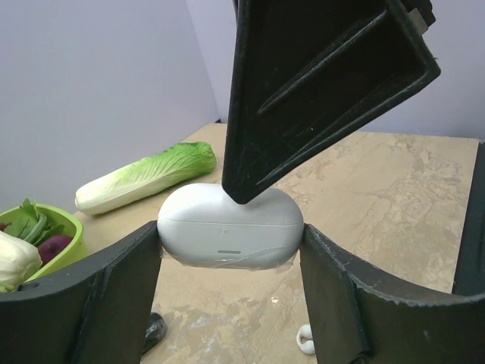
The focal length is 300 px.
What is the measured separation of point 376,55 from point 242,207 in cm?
7.5

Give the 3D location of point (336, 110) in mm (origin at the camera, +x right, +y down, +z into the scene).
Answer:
(31, -26, 102)

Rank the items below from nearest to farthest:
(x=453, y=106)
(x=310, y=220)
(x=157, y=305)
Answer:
(x=157, y=305), (x=310, y=220), (x=453, y=106)

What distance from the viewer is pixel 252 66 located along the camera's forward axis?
0.10 meters

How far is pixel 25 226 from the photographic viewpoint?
1.684 ft

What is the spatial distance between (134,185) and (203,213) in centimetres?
52.0

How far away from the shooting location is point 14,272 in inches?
15.11

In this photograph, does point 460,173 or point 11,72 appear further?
point 11,72

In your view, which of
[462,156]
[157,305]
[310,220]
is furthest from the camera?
[462,156]

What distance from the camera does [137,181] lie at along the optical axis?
0.60 m

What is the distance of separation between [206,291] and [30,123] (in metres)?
0.48

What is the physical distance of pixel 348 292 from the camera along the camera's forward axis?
0.08 meters

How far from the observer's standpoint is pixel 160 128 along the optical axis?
2.652ft

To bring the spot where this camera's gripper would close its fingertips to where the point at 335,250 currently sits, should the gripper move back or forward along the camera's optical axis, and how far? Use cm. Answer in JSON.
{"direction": "back", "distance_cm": 4.0}

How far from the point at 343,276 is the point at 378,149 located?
0.56 m

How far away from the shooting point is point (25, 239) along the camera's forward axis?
475mm

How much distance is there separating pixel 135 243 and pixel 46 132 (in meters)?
0.61

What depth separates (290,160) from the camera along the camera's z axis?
11.0cm

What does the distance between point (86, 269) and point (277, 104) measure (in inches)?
3.13

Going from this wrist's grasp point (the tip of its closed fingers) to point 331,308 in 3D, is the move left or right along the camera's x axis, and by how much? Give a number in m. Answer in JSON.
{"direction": "right", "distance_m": 0.036}

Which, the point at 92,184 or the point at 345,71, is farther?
the point at 92,184

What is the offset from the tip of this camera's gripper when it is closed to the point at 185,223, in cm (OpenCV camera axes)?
(-1.8, -0.8, -2.2)

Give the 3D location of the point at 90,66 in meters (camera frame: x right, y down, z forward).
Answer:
(-0.341, -0.255, 0.636)

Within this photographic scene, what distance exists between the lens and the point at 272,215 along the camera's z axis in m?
0.13

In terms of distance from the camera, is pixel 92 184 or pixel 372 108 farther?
pixel 92 184

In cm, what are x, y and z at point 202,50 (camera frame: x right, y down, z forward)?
(-13.5, -39.7, 87.2)

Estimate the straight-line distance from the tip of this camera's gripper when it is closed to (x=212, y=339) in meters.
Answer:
0.25
